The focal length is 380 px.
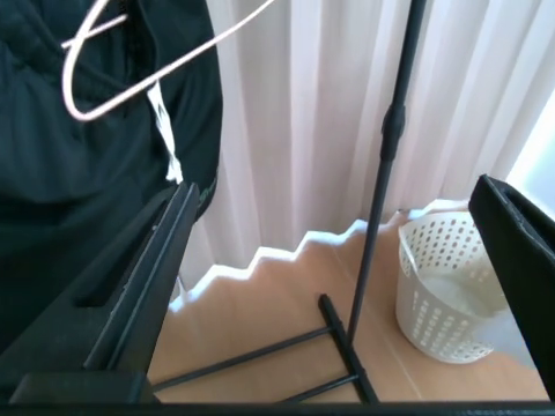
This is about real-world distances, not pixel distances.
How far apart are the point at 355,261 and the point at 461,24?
0.813 m

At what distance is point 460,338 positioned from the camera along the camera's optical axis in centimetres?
93.1

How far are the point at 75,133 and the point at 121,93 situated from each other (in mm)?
67

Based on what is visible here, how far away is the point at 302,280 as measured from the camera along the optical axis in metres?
1.311

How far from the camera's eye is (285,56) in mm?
875

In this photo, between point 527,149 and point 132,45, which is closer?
point 132,45

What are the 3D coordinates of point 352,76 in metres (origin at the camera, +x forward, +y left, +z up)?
(0.982, -0.197, 0.346)

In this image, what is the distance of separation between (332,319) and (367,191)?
45.5 centimetres

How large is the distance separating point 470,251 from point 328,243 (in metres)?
0.494

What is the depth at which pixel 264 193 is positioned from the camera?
1.190 meters

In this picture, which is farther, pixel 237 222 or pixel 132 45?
pixel 237 222

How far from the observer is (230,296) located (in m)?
1.270

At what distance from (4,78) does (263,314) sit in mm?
1011

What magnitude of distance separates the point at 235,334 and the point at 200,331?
0.354 feet

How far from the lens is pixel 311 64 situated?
92.5 centimetres

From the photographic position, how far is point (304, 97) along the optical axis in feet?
3.200

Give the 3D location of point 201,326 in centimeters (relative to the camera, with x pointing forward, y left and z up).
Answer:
(119.7, 23.3, -36.8)

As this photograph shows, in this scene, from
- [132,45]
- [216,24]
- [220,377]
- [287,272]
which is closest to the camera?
[132,45]

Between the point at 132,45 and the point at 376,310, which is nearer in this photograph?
the point at 132,45

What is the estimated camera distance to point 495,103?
1.186m

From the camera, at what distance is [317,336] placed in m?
1.157

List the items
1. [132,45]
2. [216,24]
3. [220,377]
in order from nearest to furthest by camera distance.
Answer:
1. [132,45]
2. [216,24]
3. [220,377]

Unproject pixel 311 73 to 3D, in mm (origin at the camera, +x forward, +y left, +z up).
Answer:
(943, -86, 338)
